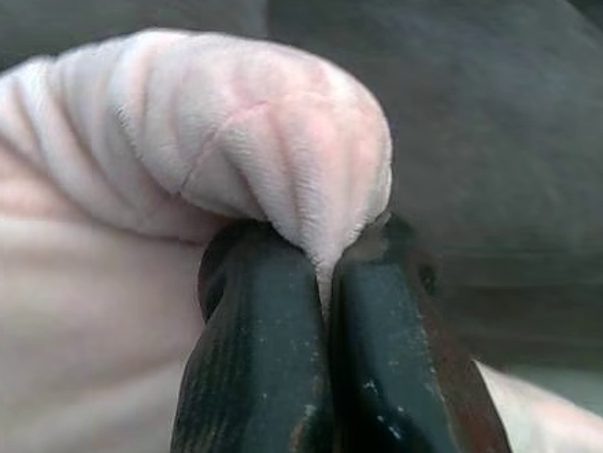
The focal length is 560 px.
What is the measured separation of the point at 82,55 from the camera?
122mm

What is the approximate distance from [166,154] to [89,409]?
0.050 metres

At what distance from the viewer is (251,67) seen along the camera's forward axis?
8.4 cm

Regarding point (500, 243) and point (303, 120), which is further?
point (500, 243)

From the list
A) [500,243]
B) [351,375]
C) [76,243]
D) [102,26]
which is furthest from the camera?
[500,243]

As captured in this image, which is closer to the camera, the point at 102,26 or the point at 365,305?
the point at 365,305

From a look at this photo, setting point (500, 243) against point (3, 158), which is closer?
point (3, 158)

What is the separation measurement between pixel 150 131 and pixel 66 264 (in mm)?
38

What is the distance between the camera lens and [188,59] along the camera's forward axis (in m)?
0.091

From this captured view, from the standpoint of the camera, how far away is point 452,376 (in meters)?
0.062

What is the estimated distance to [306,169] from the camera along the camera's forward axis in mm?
77

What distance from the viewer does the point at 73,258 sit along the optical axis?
111mm

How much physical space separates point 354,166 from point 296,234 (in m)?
0.014

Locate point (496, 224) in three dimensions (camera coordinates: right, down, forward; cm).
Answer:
(18.8, -0.3, 54.2)

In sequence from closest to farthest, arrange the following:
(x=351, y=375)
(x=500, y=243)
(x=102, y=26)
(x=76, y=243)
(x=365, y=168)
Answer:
1. (x=351, y=375)
2. (x=365, y=168)
3. (x=76, y=243)
4. (x=102, y=26)
5. (x=500, y=243)

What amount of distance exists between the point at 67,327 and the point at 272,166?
0.059 m

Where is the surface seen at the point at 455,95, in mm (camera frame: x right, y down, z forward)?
(160, -137, 579)

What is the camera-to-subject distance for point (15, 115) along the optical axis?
0.115 metres

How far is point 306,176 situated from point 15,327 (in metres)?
0.073

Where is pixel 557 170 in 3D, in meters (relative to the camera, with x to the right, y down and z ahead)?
(0.256, -0.057, 0.564)

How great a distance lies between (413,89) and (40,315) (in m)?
0.518

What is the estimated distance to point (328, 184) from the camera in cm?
7.7

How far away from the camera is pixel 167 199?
9.9 centimetres
